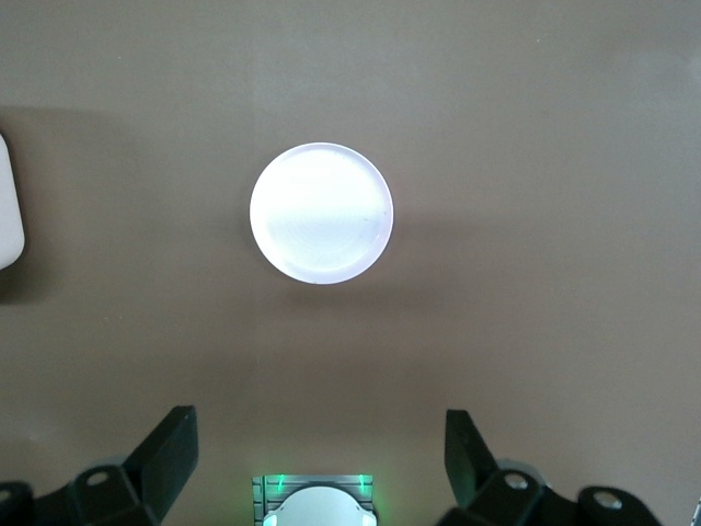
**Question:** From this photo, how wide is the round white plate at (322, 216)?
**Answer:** 18.6 centimeters

